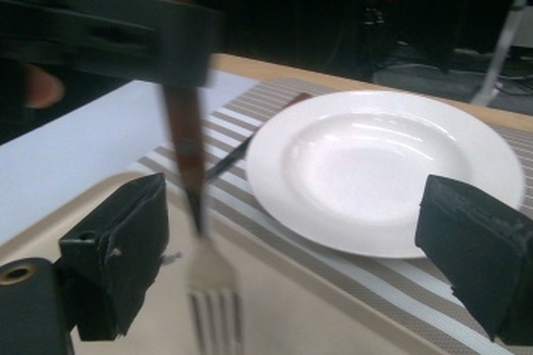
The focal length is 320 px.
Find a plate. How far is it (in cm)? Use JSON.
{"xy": [344, 154], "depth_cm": 31.6}
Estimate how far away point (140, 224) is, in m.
0.076
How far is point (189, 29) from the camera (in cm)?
9.0
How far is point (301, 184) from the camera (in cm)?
28.4
